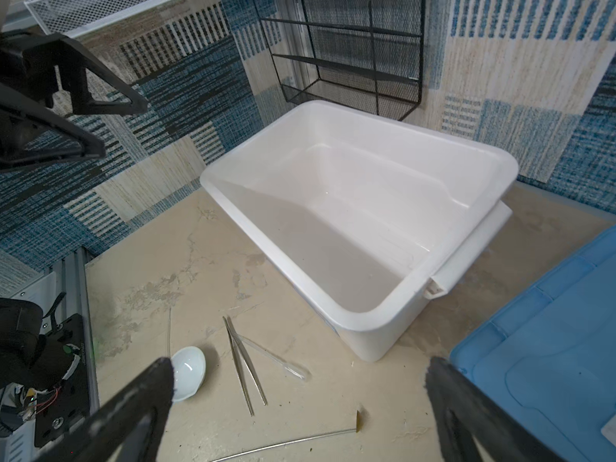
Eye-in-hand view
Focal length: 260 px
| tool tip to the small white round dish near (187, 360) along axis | 7.6 in. |
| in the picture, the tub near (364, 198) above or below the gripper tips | Above. |
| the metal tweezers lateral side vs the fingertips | Left. |
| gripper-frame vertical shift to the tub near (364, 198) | 3.0 in down. |
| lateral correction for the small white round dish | 6.2 in to the left. |
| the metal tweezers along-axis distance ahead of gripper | 8.3 in. |
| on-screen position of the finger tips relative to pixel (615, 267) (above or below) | Below. |
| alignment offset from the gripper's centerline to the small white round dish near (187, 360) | 6.2 in to the left / 9.4 in down. |
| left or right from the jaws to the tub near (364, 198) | Right. |
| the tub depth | 18.2 in. |
